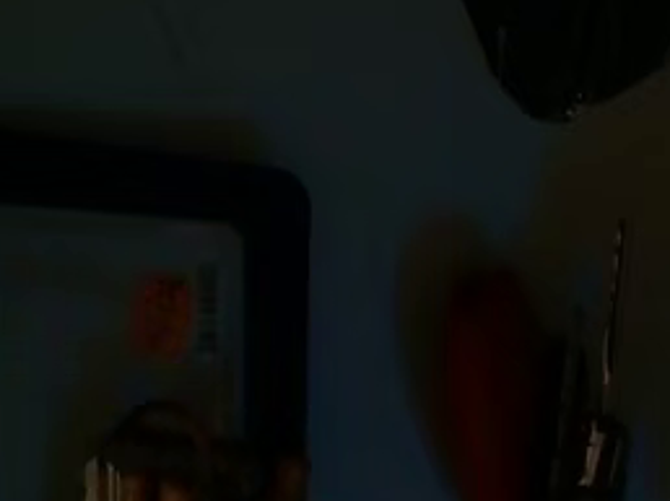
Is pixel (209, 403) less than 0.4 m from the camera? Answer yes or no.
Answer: yes
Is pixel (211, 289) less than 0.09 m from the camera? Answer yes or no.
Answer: no
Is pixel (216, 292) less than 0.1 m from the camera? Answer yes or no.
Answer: no
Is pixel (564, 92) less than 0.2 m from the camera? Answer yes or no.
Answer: yes
